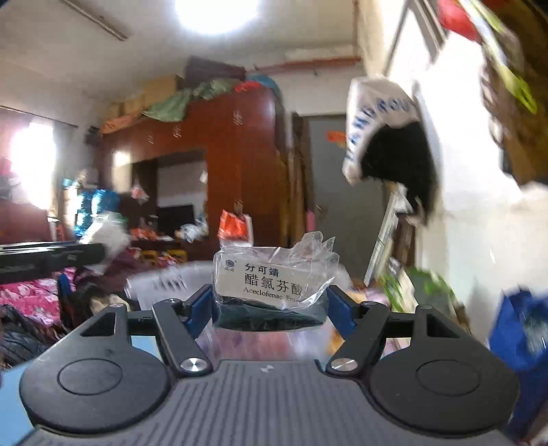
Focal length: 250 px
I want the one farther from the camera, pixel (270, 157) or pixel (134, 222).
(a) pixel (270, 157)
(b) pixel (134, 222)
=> b
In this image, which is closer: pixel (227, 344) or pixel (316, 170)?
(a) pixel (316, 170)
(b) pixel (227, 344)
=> b
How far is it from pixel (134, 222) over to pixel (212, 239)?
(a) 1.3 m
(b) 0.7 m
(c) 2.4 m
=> a
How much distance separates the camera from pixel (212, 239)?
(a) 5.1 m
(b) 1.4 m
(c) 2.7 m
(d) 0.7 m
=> c
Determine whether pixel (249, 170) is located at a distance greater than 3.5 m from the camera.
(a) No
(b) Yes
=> a
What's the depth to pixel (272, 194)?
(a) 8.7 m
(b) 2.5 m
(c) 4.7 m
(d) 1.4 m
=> b
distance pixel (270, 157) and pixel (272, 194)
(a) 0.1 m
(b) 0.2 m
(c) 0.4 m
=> c
